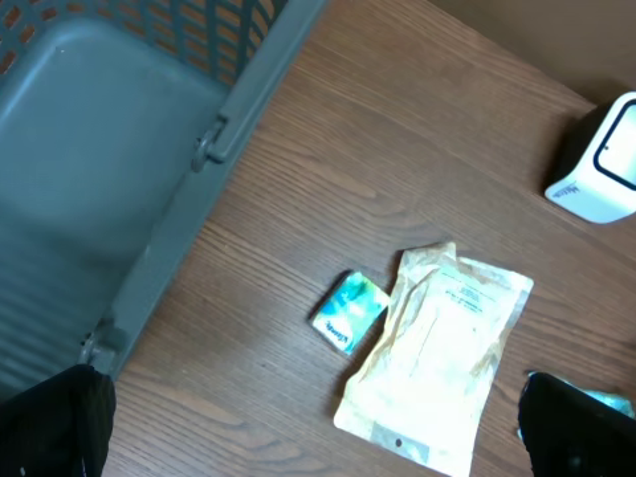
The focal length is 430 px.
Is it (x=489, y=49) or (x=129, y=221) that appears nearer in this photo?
(x=129, y=221)

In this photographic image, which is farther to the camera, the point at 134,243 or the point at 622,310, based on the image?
the point at 622,310

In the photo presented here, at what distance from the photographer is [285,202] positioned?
47.4 cm

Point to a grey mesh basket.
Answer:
(44,199)

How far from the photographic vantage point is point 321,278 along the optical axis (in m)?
0.47

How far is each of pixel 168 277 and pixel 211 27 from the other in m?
0.26

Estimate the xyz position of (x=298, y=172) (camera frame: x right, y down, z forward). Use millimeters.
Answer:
(-22, -73, 481)

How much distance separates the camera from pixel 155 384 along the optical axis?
16.87 inches

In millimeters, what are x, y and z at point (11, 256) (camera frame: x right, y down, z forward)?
(-288, 17, 396)

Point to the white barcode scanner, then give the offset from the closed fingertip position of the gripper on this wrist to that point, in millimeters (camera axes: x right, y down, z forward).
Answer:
[622,151], offset (330, -128, 370)

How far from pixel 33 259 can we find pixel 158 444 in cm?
21.7

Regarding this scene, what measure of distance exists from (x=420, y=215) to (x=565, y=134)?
0.22 meters

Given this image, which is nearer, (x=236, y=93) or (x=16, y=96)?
(x=236, y=93)

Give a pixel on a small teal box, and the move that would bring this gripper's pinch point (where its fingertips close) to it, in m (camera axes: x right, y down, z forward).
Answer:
(349,314), offset (0.034, 0.043, 0.343)

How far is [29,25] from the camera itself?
1.294 ft

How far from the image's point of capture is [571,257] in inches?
20.47

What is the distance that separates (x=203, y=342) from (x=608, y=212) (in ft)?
1.56

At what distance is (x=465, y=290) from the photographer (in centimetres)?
45.1

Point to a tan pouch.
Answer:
(436, 351)

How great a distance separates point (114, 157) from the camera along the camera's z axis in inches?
16.70

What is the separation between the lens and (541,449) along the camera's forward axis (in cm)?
8.9
